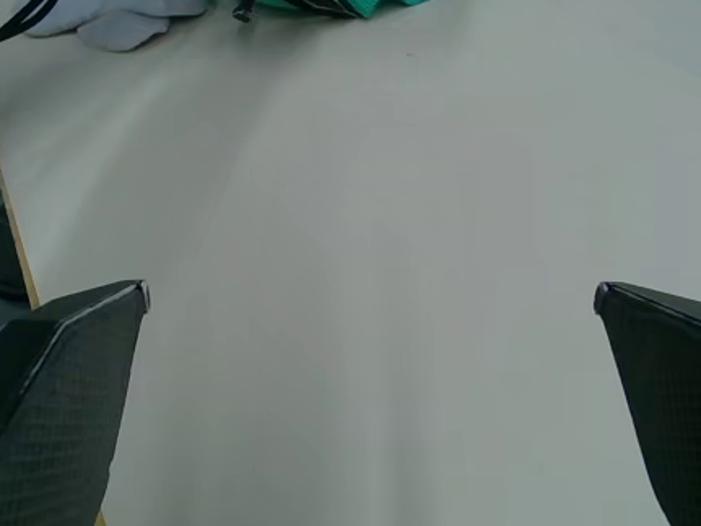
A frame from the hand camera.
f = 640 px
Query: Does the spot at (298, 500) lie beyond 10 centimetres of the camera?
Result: yes
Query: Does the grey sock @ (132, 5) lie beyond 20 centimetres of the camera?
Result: yes
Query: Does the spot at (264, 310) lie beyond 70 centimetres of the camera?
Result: no
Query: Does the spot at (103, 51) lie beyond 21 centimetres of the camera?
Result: yes
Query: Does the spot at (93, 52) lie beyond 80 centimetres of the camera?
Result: no
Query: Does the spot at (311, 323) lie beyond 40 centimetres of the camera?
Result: no
